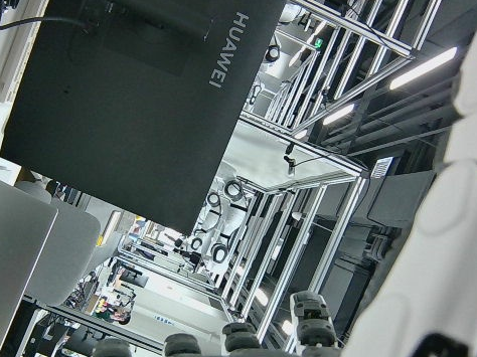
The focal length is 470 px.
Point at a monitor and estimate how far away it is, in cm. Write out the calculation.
Position in the image: (140, 90)
Edges: (41, 26), (241, 107)
Apparent size = √((241 - 41)² + (107 - 26)²) = 216 px
Actual size ≈ 31.3 cm
Distance = focal length × actual size / apparent size = 470 × 31.3 / 216 = 68.1 cm
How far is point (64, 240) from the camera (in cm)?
190.0
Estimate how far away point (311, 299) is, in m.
0.21
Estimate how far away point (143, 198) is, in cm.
68.8
